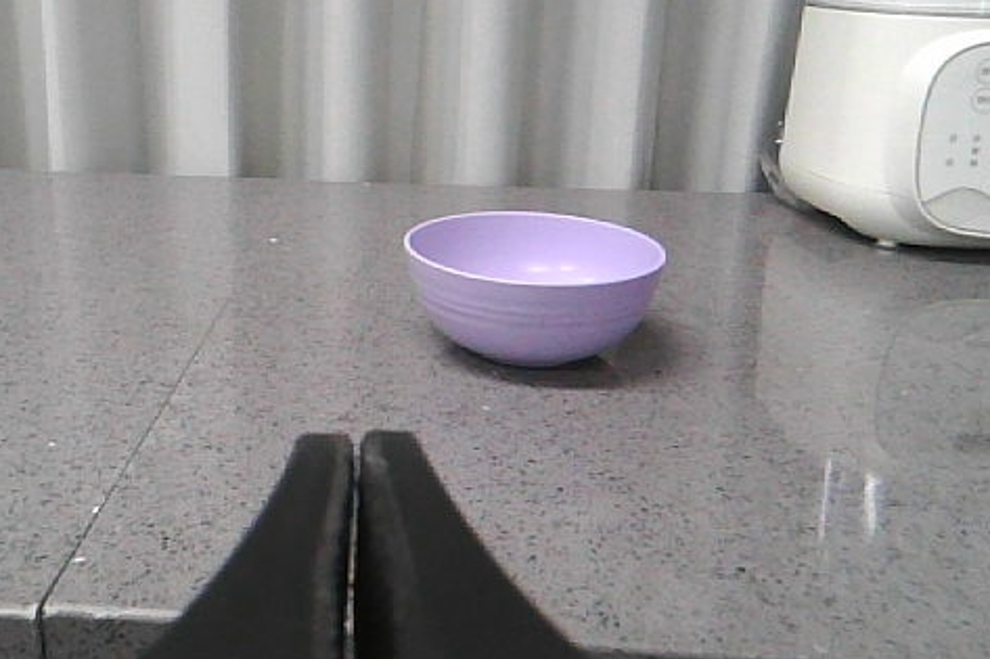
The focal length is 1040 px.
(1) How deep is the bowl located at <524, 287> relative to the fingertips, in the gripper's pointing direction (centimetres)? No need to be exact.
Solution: 34 centimetres.
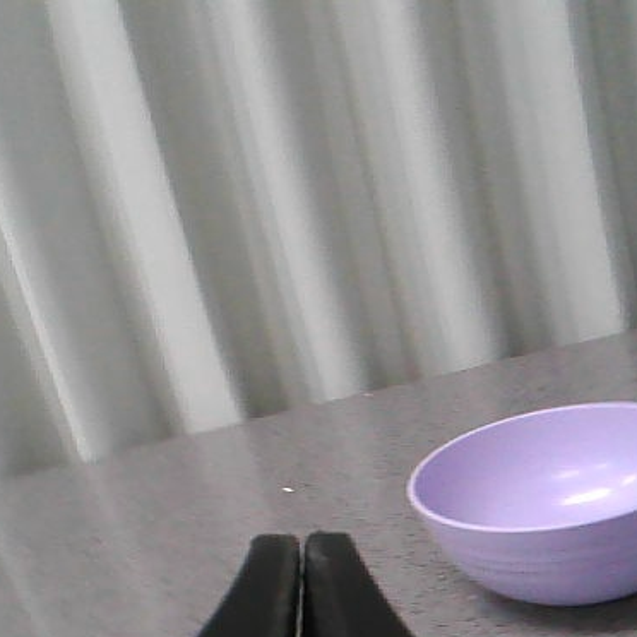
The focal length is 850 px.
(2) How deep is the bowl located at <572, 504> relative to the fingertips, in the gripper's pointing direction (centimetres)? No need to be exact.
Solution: 27 centimetres.
